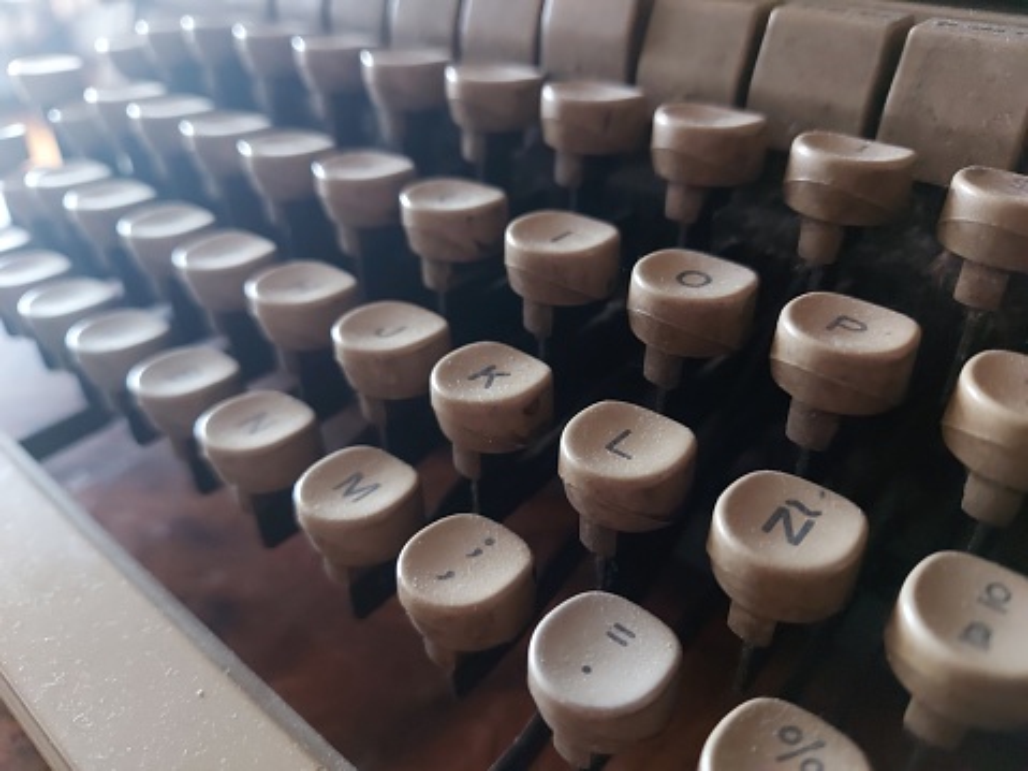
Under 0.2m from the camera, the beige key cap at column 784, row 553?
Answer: Yes.
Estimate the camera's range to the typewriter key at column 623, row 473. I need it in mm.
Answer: The depth is 131mm.
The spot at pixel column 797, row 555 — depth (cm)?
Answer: 12.1cm.
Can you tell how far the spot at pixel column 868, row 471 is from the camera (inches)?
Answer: Around 6.2in.
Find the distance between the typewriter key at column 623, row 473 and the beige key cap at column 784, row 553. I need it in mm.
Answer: Somewhere around 18mm.
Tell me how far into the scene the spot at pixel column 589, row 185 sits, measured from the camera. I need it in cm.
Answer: About 16.2cm.
